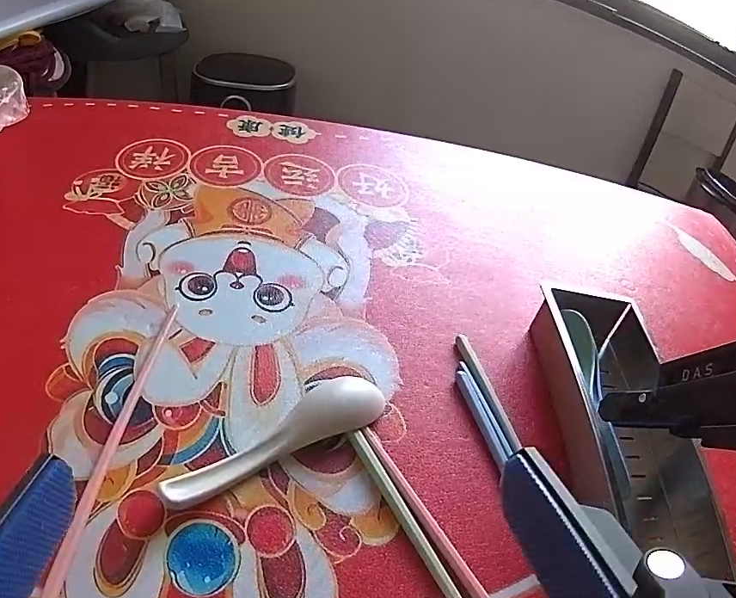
does the camera sit more than 40 cm from the point at (627, 411)
(Y/N)

N

Which is at less depth: the point at (44, 428) or the point at (675, 504)?

Should be the point at (44, 428).

Tell me how far into the scene the point at (68, 486) sits, measured from the camera. Report lengths in centimeters.

Approximately 9.9 cm.

Depth to the point at (642, 384), please. Report lengths in centimeters.

Roughly 36.5 cm from the viewpoint.

How far does the camera sit from the point at (689, 426), in centimeters?

The depth is 27.4 cm.

